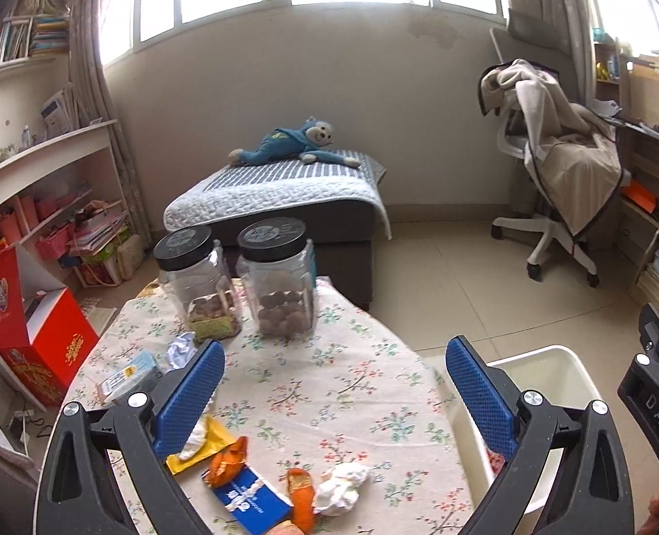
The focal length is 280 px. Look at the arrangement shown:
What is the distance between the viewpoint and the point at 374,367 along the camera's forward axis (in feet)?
1.154

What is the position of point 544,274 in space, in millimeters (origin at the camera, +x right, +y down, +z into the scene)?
(855, 29, 854)

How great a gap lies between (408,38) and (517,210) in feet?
3.238

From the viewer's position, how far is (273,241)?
13.25 inches

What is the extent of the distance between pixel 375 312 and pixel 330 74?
3.054 feet

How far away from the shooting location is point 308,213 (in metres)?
0.606

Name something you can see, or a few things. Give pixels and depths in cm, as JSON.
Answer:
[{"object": "worktop", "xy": [341, 371], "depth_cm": 34.9}, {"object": "crumpled tissue", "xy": [343, 488], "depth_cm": 19.4}]

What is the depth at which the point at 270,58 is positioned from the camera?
0.871 meters

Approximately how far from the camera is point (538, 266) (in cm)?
82.6

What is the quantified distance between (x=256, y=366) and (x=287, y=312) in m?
0.090

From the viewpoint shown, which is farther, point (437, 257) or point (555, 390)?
point (437, 257)

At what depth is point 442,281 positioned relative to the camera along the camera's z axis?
0.895 m

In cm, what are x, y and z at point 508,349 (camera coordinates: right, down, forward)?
(49.1, 22.8, 62.3)

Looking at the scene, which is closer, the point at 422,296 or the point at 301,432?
the point at 301,432

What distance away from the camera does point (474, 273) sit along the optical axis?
91.3 centimetres

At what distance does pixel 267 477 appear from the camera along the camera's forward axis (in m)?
0.230

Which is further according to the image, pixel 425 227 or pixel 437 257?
pixel 425 227

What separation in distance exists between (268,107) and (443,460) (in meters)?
1.224
